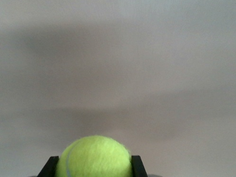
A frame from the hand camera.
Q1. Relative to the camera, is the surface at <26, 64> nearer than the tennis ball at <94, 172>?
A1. No

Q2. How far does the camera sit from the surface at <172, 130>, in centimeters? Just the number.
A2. 25.9

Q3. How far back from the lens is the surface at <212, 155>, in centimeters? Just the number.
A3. 28.1

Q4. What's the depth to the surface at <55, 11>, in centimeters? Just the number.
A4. 19.1

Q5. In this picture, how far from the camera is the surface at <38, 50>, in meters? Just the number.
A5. 0.205

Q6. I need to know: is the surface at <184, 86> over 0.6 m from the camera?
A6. No

